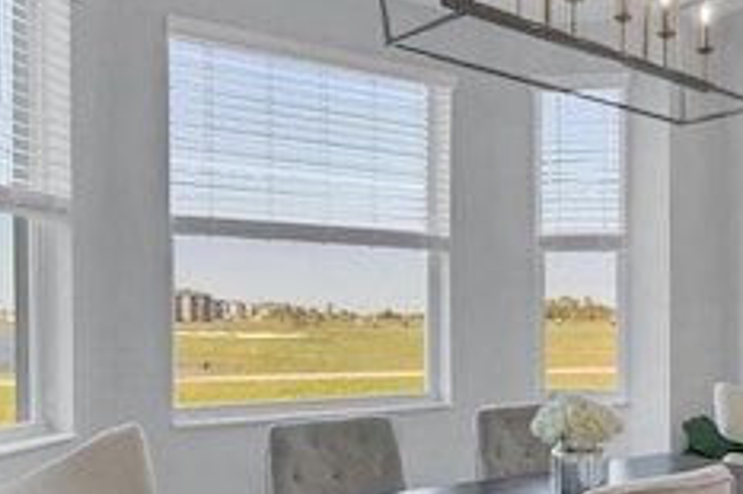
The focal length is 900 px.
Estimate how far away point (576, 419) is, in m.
2.598
